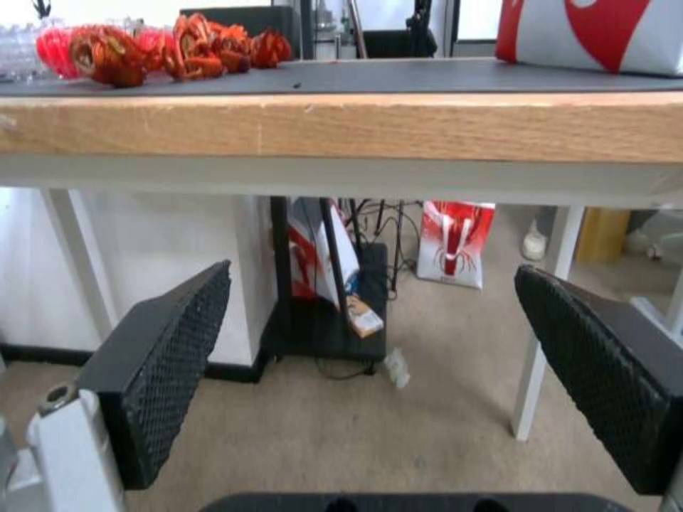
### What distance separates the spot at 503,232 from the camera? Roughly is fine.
196 cm.

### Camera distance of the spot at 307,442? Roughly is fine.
98 cm.

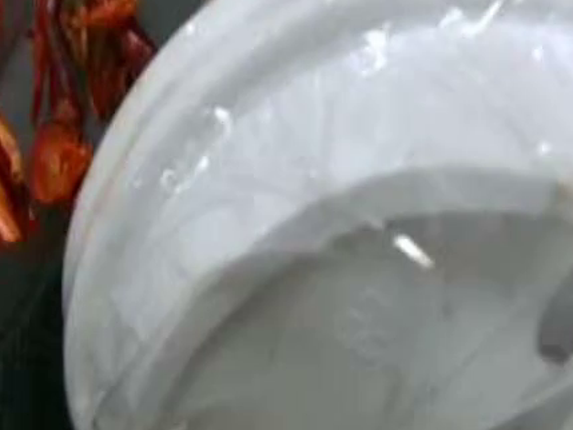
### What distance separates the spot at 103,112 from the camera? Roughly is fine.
20 cm.

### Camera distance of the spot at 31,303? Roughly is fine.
9 cm.

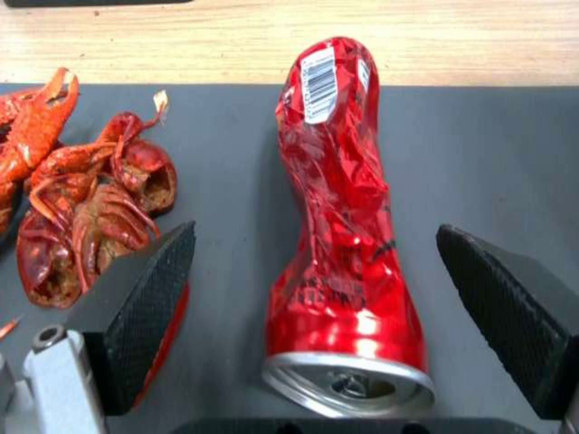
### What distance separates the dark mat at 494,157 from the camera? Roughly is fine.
20 cm.

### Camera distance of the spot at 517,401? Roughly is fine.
12 cm.

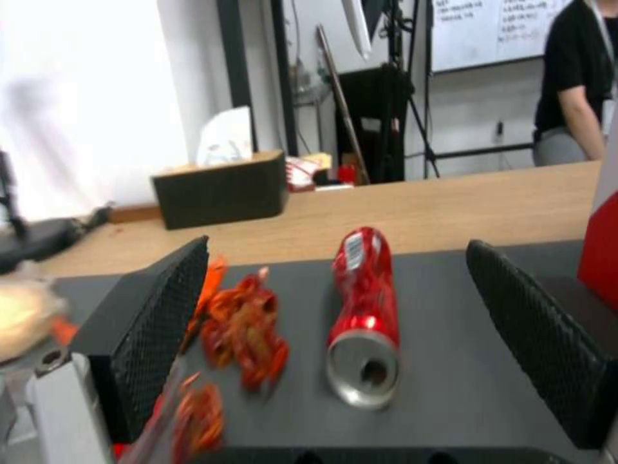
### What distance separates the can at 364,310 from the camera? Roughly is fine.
24 cm.

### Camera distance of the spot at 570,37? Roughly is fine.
137 cm.

